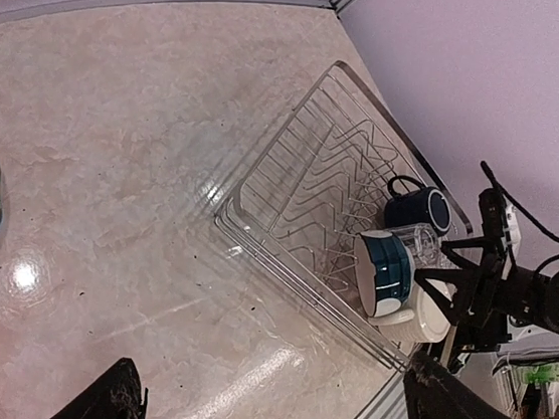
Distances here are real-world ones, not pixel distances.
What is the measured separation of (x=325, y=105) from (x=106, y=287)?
463 mm

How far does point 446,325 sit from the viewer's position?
0.467 m

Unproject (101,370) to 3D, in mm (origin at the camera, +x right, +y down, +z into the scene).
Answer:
(-179, 164, 304)

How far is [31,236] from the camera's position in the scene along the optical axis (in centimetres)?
29.6

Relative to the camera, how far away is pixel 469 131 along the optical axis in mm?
688

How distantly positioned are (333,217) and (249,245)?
0.157 metres

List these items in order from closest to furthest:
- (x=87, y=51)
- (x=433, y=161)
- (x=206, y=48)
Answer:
(x=87, y=51) → (x=206, y=48) → (x=433, y=161)

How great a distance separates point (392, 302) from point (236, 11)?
20.69 inches

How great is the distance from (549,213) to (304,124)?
1.821 ft

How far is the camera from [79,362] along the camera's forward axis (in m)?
0.293

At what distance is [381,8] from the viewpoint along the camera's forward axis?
2.374 feet

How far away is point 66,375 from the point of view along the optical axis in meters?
0.281

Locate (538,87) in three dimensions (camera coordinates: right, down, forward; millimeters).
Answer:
(514, -235, 544)

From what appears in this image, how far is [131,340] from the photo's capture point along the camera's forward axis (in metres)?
0.331

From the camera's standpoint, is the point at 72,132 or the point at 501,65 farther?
the point at 501,65

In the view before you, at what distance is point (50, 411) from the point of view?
0.259m

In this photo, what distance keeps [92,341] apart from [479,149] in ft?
2.535

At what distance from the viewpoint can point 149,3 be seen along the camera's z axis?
449mm

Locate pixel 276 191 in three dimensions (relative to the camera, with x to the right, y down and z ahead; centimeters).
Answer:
(-0.3, -2.5, 49.4)

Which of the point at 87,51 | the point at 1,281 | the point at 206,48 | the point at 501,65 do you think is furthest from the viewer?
the point at 501,65

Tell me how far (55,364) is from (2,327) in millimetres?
65

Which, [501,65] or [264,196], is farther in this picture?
[501,65]

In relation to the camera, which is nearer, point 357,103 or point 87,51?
point 87,51
